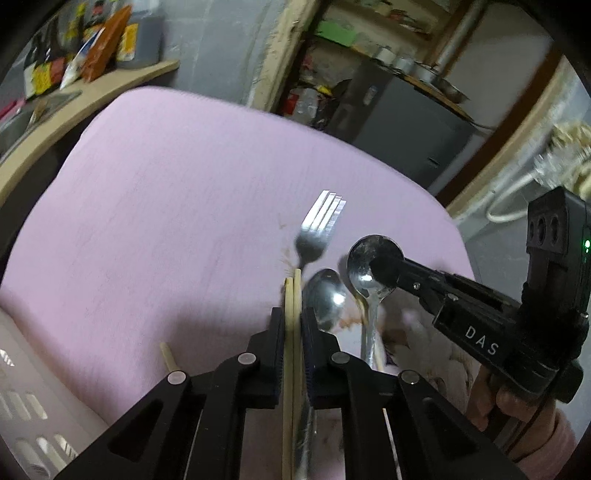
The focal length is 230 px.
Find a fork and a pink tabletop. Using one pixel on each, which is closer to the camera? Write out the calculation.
Fork: at (317, 229), depth ≈ 18.7 cm
Pink tabletop: at (166, 203), depth ≈ 14.2 cm
Compare the depths: 14.2 < 18.7
Closer to the camera: pink tabletop
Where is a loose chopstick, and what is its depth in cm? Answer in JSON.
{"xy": [362, 306], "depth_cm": 16.5}
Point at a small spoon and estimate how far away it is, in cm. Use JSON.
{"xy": [325, 299], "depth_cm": 14.8}
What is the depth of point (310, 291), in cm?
14.8
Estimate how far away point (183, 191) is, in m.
0.15
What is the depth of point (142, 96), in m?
0.15
